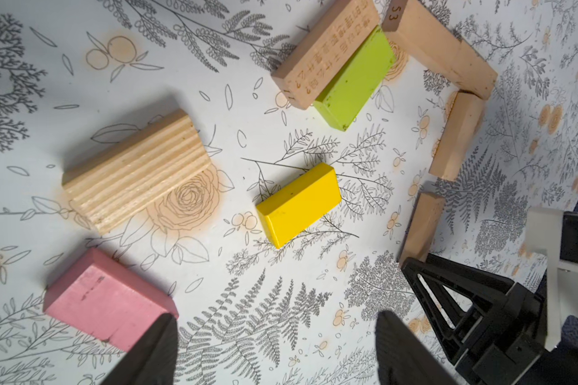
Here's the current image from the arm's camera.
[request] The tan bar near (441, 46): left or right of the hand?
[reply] It's right for the tan bar near (441, 46).
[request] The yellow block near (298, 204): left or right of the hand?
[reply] It's right for the yellow block near (298, 204).
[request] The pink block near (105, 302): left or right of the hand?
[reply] It's left for the pink block near (105, 302).
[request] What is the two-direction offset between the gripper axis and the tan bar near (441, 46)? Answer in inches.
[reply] To line the gripper up with the tan bar near (441, 46) in its own frame, it should move 5.0 inches to the right and 2.0 inches up.
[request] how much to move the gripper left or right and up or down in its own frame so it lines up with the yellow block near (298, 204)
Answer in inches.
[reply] You'd move 0.7 inches to the right and 1.2 inches down.
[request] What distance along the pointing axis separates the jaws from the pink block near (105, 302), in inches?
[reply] About 1.6 inches along the axis.
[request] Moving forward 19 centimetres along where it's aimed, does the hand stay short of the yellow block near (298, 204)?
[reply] No.
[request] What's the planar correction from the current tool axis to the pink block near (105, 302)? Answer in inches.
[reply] The sideways and vertical offset from the gripper's axis to the pink block near (105, 302) is 3.2 inches to the left and 1.6 inches down.
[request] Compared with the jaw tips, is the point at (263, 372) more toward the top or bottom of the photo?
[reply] The point at (263, 372) is closer to the bottom edge than the jaw tips.
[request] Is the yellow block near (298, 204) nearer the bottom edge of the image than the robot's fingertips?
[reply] No.
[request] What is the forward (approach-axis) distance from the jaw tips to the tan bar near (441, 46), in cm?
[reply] The tan bar near (441, 46) is 17.6 centimetres ahead.
